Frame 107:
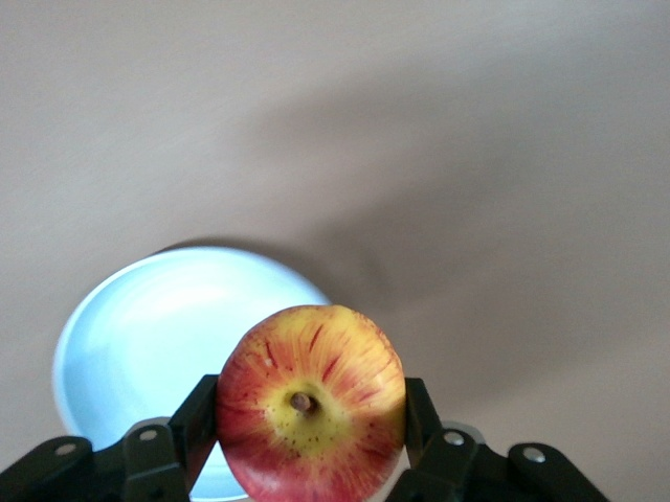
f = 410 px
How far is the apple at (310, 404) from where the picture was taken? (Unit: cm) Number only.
13
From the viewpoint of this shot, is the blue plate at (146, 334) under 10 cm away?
No
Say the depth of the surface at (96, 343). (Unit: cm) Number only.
27
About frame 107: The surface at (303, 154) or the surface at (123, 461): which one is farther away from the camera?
surface at (303, 154)
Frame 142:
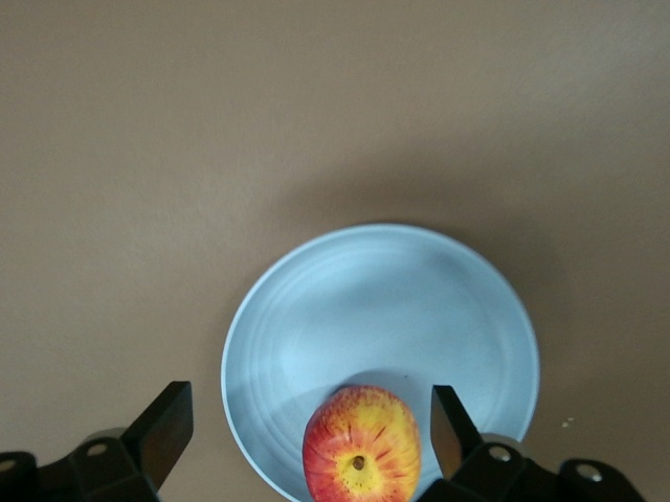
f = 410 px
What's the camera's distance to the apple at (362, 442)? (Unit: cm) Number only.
23
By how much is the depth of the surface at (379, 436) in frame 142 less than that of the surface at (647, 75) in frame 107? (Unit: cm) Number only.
5
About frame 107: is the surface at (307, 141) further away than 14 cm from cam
Yes
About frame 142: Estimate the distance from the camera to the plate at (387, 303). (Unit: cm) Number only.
27
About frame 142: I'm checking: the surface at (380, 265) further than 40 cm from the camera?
No
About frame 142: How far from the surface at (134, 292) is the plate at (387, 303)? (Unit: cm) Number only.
17
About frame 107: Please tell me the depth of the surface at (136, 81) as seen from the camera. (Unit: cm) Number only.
24
